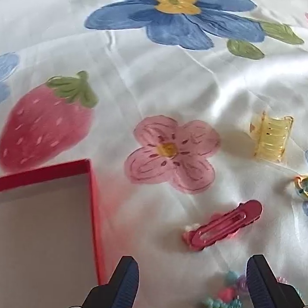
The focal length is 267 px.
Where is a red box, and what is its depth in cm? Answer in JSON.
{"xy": [92, 226], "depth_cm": 14.7}
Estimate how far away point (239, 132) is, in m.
0.232
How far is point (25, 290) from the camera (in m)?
0.147
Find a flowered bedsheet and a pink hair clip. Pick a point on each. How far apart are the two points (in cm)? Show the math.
Flowered bedsheet: pixel (197, 80), depth ≈ 25.4 cm
Pink hair clip: pixel (223, 224), depth ≈ 18.3 cm
Difference across the image ≈ 13.8 cm
Depth difference = 25.4 − 18.3 = 7.1 cm
Straight-line distance = √(difference across the image² + depth difference²) = √(13.8² + 7.1²) = 15.5 cm
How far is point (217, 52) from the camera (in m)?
0.295
